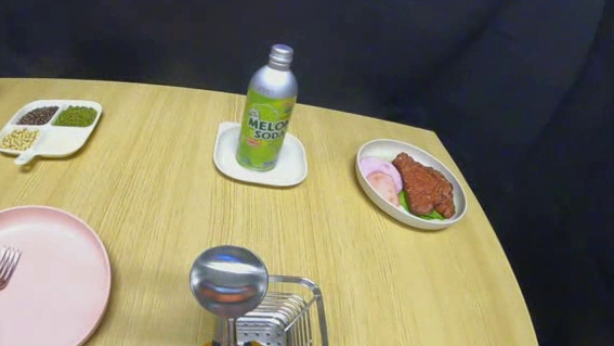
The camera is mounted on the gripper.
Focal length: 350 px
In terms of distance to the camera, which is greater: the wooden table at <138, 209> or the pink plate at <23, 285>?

In this photo, of the wooden table at <138, 209> and the pink plate at <23, 285>, the more distant one is the wooden table.

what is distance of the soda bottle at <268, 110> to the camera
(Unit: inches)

Relative to the camera, the soda bottle at <268, 110> sits at a depth of 16.3 in.

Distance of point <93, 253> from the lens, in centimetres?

Point <93, 253> is at a depth of 29.7 cm.

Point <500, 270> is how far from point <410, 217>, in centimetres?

Straight-line distance, point <410, 217> to point <500, 270>: 18.4 cm.

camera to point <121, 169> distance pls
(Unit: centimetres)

The camera is separated from point <121, 169> by 42.0 cm.

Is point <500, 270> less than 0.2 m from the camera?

no

